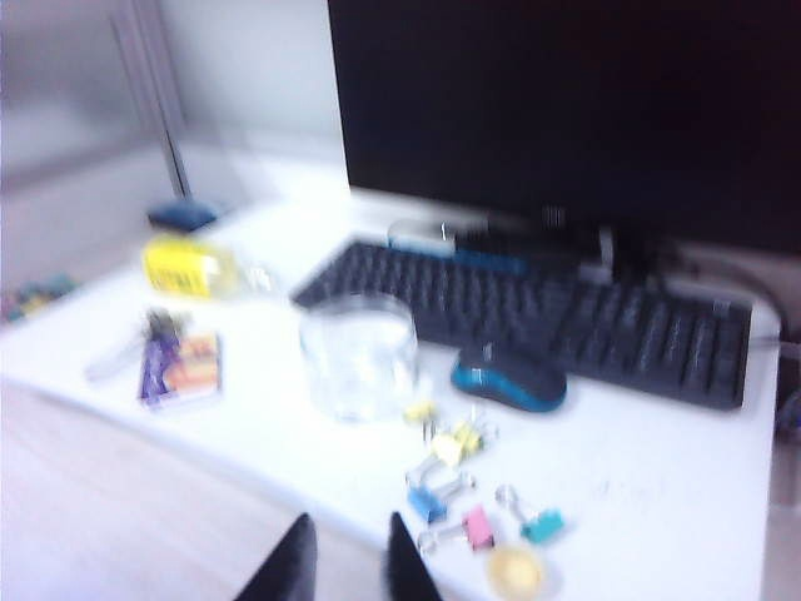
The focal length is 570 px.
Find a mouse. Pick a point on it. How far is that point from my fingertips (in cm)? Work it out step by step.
Where the fingertips would meet: at (354, 520), depth ≈ 9.6 cm
Mouse: at (510, 376), depth ≈ 46.2 cm
Ahead = object depth - fingertip depth = 46.2 - 9.6 = 36.6 cm
Right of the fingertips ≈ 9.2 cm
Down from the fingertips ≈ 2.6 cm
Straight-line distance = √(ahead² + right² + down²) = √(36.6² + 9.2² + 2.6²) = 37.8 cm
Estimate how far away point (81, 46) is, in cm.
85.3
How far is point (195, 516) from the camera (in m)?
0.469
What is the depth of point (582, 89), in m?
0.518
